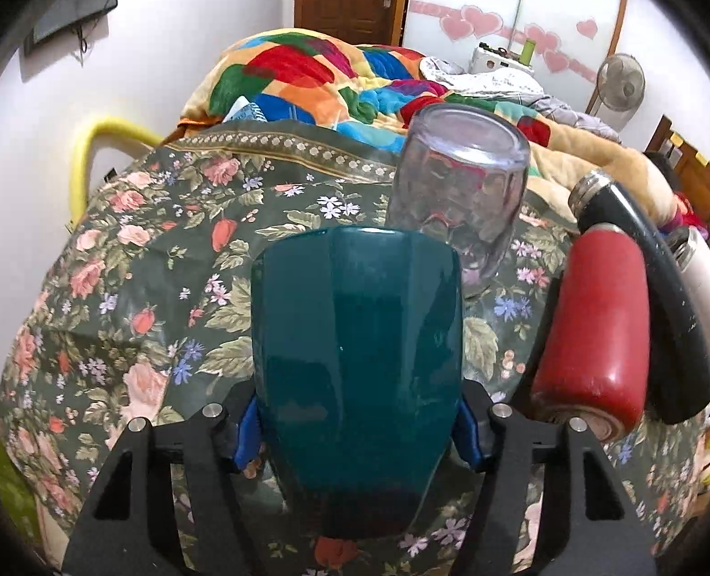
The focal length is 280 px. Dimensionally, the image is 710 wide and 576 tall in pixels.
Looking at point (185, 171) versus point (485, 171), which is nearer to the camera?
point (485, 171)

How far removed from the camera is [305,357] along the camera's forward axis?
0.217 ft

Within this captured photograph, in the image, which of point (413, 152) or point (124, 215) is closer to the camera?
point (413, 152)

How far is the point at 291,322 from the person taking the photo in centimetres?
6.8

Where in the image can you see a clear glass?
(461, 193)

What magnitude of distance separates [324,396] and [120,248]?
9.71 inches

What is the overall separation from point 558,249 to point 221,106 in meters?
0.566

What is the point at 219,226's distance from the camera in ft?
0.586

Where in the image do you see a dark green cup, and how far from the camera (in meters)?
(357, 355), 0.063 meters

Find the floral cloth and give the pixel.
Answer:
(154, 265)

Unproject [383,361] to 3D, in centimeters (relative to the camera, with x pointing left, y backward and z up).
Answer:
(-0.7, -6.3, -1.7)

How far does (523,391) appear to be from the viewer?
4.48 inches

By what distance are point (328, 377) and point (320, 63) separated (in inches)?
23.68

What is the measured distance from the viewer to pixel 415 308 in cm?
6.6

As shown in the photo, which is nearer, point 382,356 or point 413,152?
point 382,356

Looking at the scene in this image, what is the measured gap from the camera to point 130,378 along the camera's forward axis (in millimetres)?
138

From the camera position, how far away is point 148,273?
164 millimetres

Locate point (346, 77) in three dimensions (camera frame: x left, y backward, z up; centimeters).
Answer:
(1.9, -47.1, 44.9)

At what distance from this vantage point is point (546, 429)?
2.44 inches

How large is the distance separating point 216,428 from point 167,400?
0.070m
